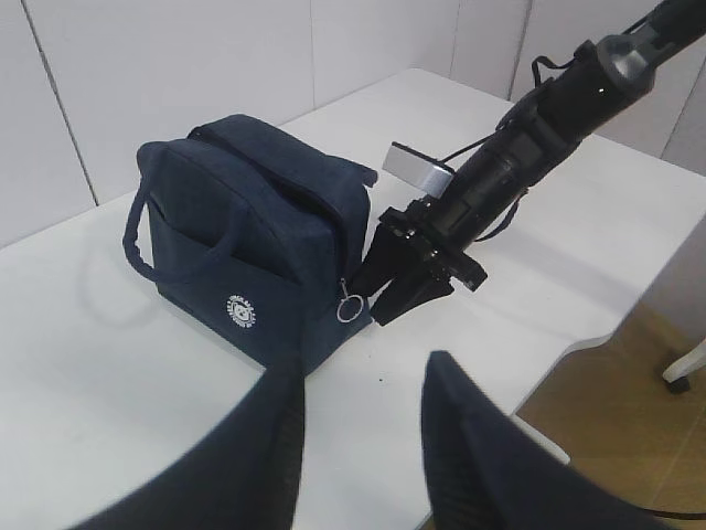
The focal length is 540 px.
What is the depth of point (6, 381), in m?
0.517
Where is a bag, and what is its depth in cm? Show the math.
Position in the image: (258, 215)
Edges: (139, 189), (345, 279)
Apparent size = sqrt((345 - 139)^2 + (279 - 189)^2) = 225 px
Real size: about 19.6 cm
Distance from the camera = focal length * real size / apparent size = 540 * 19.6 / 225 = 47.0 cm
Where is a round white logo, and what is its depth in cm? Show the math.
Position in the image: (241, 311)
Edges: (228, 298), (253, 323)
Apparent size = sqrt((253 - 228)^2 + (323 - 298)^2) = 35 px
Real size: about 3.2 cm
Distance from the camera = focal length * real size / apparent size = 540 * 3.2 / 35 = 49.4 cm
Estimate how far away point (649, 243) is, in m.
0.696
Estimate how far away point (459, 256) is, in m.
0.454
